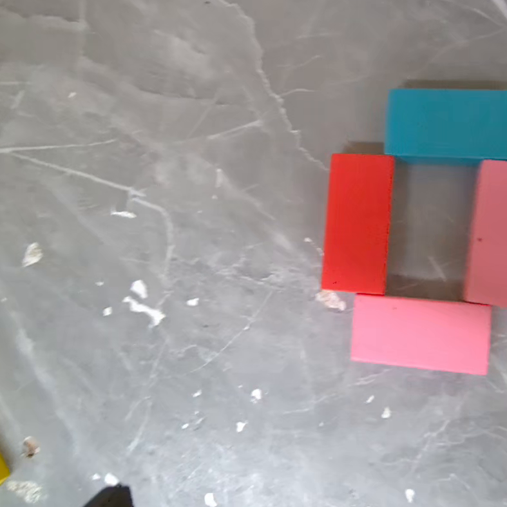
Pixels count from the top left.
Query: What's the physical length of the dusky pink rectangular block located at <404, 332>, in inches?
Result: Roughly 2.4 inches
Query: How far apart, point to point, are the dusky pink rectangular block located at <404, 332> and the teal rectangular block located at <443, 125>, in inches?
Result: Roughly 3.5 inches
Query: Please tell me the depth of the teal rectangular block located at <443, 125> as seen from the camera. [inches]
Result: Roughly 7.8 inches
